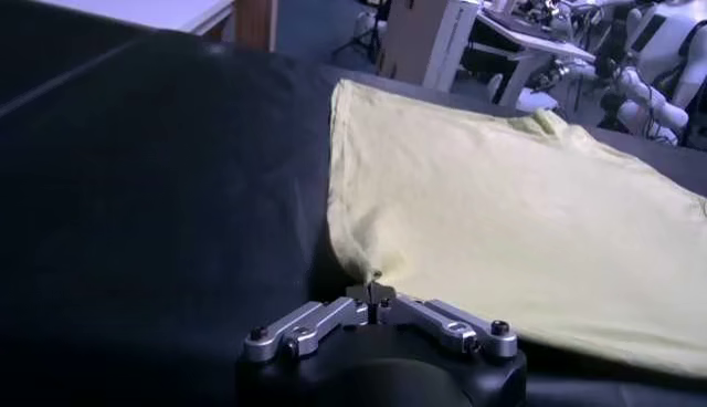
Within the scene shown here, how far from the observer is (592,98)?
13.500 feet

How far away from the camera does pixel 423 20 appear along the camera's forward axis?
4.338 feet

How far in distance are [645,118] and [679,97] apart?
173mm

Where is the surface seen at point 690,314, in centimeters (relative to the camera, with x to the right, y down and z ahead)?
(33.1, 10.8, 35.3)

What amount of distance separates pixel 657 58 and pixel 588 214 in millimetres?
1854

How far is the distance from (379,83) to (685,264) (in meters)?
0.504

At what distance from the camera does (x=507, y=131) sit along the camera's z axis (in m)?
0.608

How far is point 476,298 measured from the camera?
11.96 inches

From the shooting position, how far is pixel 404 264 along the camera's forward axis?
1.029ft

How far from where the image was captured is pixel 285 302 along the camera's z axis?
26.4 cm

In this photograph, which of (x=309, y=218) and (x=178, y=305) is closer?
(x=178, y=305)

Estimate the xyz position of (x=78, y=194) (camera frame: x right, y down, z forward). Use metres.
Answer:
(-0.228, -0.009, 0.298)

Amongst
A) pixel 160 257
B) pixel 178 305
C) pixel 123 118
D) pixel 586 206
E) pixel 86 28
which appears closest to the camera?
pixel 178 305

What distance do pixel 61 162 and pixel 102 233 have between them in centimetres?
10.6

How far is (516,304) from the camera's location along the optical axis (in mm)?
309

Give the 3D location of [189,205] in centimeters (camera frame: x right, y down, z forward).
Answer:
(-14.4, 0.1, 31.7)

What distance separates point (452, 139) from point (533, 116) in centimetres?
24.0

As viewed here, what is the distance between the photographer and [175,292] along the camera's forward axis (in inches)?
9.86

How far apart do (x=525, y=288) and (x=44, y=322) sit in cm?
36.0

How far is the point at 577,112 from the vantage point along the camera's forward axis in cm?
361.2

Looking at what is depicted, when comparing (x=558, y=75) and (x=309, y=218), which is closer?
(x=309, y=218)

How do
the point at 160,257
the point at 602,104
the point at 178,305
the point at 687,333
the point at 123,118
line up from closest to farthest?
the point at 178,305, the point at 160,257, the point at 687,333, the point at 123,118, the point at 602,104

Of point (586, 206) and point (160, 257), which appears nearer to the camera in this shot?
point (160, 257)
